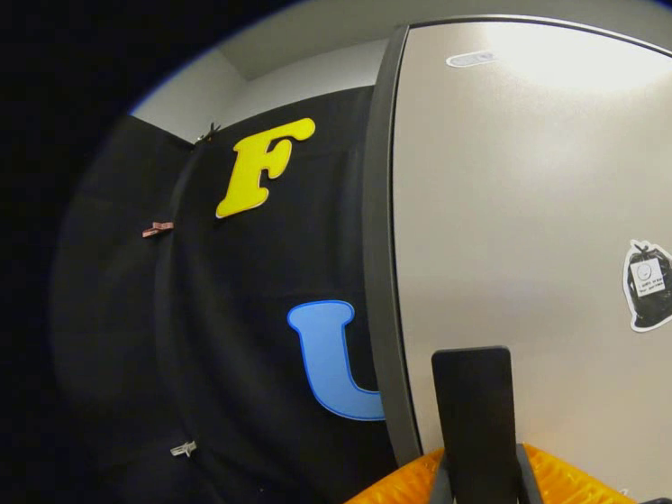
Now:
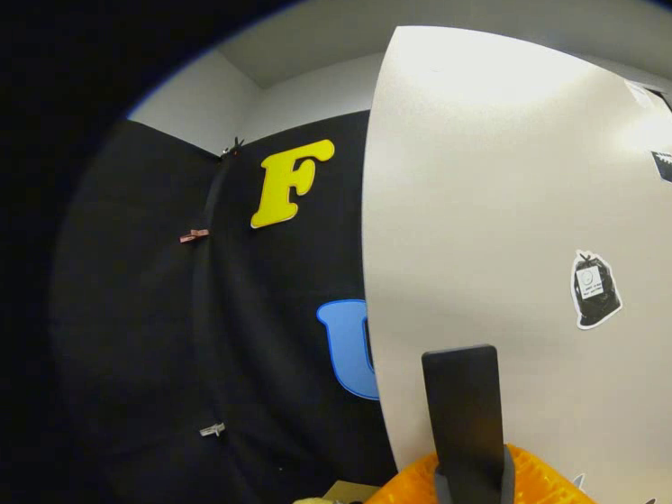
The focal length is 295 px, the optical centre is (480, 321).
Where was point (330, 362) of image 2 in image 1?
[304, 374]
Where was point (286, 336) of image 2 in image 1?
[255, 343]
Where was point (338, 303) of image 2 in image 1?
[312, 305]
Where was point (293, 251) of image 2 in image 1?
[263, 244]
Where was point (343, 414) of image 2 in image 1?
[321, 432]
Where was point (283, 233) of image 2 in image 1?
[253, 224]
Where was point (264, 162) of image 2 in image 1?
[237, 145]
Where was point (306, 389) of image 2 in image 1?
[280, 404]
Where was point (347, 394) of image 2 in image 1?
[323, 410]
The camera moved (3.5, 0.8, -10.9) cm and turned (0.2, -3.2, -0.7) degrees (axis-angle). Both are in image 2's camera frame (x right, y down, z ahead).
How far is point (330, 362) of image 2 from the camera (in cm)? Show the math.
Match in image 1: (304, 374)
Lens distortion: too large to triangulate
Depth: about 64.4 cm
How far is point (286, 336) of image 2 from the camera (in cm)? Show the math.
Match in image 1: (255, 343)
Lens distortion: too large to triangulate
Depth: about 62.9 cm
